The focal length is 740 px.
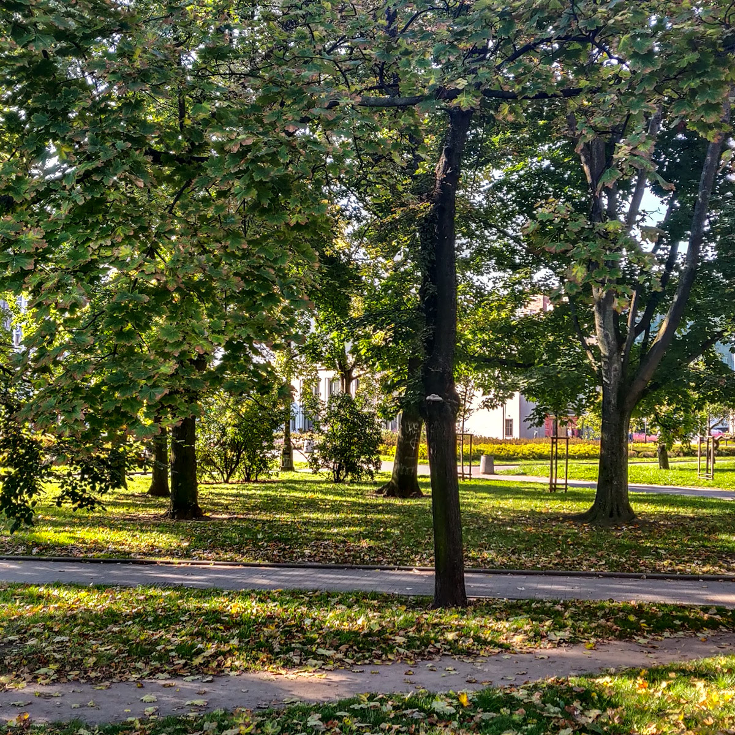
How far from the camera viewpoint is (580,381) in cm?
1650

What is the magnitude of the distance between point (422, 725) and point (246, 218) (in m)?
4.67

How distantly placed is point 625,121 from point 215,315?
15.2 ft

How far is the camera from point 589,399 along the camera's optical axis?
18000 mm

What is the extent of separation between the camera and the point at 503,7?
21.8 feet

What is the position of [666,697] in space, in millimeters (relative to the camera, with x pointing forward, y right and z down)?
(5070, 2053, 2268)

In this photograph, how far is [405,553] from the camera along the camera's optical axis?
1203 centimetres

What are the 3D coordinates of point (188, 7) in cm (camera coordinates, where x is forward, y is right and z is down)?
(924, -225, -452)

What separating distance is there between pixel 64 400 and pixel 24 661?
2391 mm

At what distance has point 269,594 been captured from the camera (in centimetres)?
897

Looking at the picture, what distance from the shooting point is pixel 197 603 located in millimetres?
8477

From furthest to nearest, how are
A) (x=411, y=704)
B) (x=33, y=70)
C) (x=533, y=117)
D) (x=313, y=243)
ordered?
(x=533, y=117) > (x=313, y=243) > (x=33, y=70) > (x=411, y=704)

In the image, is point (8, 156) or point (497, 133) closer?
point (8, 156)

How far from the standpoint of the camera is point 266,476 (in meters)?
26.5

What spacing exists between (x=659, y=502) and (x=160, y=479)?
566 inches

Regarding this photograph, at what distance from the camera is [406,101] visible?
7.52 m

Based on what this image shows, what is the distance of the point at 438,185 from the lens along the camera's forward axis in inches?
344

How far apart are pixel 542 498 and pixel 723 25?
640 inches

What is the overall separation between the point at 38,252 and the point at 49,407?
4.65 ft

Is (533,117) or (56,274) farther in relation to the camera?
(533,117)

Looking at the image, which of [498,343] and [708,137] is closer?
[708,137]

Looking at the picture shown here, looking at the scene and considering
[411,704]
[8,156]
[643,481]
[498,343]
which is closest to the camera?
[411,704]

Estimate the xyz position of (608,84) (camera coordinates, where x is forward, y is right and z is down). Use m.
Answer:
(7.61, 2.49, -2.92)
